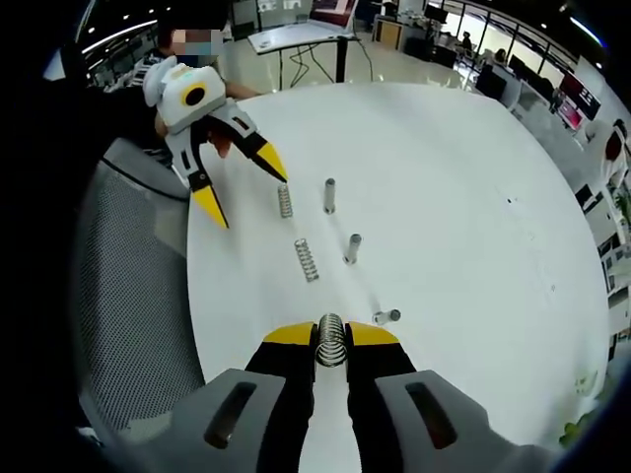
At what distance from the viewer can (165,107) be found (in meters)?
0.12

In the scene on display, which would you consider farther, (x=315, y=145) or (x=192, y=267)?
(x=315, y=145)

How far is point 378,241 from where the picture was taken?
26.3 cm

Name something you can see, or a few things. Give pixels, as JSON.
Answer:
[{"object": "held spring", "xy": [332, 340]}]

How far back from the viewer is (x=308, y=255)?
255 millimetres

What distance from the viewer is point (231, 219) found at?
0.923 feet

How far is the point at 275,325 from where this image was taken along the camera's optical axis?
0.22m

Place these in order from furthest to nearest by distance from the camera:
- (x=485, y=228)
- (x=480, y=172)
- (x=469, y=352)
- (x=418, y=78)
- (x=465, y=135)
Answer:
1. (x=418, y=78)
2. (x=465, y=135)
3. (x=480, y=172)
4. (x=485, y=228)
5. (x=469, y=352)

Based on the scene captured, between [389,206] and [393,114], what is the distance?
272 millimetres

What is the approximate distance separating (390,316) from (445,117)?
52.7cm

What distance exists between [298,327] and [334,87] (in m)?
0.59

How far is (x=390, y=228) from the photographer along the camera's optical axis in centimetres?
27.2

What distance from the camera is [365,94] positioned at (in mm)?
453

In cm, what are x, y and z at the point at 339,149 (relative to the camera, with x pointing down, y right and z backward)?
(-14.9, 2.9, -34.4)

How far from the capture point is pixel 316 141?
0.35 metres

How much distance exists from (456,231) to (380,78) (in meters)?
2.81

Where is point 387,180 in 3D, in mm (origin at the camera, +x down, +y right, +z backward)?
(-84, 102, -310)

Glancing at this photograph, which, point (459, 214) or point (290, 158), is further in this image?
point (290, 158)
